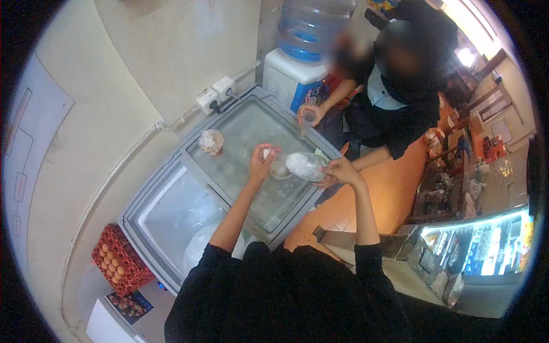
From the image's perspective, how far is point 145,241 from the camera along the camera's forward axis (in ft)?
1.83

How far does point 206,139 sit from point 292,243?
3.667ft

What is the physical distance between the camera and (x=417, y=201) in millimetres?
1513

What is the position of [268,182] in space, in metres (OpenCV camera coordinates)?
(-0.017, 0.025, 0.655)

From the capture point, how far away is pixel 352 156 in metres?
0.87

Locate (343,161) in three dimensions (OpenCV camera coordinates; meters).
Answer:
(0.202, -0.040, 0.470)

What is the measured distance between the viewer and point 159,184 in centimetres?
63.0

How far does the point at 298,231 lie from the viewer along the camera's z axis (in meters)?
1.40

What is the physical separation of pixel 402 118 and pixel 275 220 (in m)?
0.60

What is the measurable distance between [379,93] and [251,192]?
1.796ft

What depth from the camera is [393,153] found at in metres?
0.55

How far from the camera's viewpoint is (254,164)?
51.8cm

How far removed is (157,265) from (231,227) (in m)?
0.43

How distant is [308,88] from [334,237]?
1.16 metres

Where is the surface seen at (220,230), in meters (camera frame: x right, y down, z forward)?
(-0.134, 0.142, 0.425)

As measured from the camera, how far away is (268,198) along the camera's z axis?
64.4cm

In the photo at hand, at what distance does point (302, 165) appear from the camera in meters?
0.55

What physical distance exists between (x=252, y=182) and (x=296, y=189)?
22.4 cm
